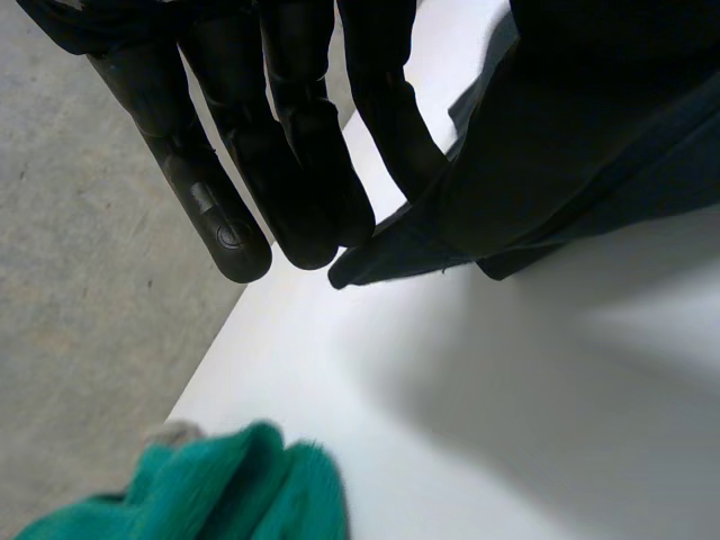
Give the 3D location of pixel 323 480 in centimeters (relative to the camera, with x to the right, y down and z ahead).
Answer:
(-1.8, 10.1, 21.3)

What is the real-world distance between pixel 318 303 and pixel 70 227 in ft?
1.025

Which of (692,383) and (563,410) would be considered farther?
(563,410)

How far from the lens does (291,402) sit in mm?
304

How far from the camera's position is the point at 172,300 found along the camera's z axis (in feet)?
1.733

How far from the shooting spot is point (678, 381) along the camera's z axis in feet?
0.428

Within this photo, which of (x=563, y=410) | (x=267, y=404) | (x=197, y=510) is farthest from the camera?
(x=267, y=404)

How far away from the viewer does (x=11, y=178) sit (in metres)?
0.446

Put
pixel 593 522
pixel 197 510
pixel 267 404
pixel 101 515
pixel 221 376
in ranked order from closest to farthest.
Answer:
1. pixel 593 522
2. pixel 197 510
3. pixel 101 515
4. pixel 267 404
5. pixel 221 376

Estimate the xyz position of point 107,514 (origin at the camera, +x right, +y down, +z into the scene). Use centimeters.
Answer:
(-13.6, 12.9, 23.4)

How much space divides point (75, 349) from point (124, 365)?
53 millimetres

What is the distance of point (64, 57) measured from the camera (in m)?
0.458

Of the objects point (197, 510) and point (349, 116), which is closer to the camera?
point (197, 510)

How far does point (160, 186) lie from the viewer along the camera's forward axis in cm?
51.1

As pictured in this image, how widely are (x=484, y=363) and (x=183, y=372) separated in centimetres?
45.0

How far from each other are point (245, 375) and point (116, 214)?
0.824 feet

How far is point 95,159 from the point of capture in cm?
47.8

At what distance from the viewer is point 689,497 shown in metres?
0.115

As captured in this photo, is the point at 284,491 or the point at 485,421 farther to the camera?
the point at 284,491

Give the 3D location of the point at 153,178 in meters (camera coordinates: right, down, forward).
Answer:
(-0.240, -0.110, 0.507)

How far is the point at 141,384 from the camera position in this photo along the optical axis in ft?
1.703

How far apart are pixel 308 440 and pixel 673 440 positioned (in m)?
0.190

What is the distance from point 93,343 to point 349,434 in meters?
0.391
